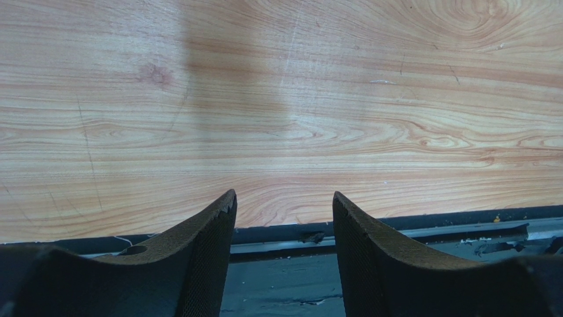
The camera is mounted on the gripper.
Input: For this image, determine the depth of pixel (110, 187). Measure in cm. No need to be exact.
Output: 18 cm
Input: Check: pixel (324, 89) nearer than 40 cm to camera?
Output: Yep
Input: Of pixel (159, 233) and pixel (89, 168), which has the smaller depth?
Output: Pixel (89, 168)
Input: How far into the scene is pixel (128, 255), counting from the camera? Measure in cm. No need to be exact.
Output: 7 cm
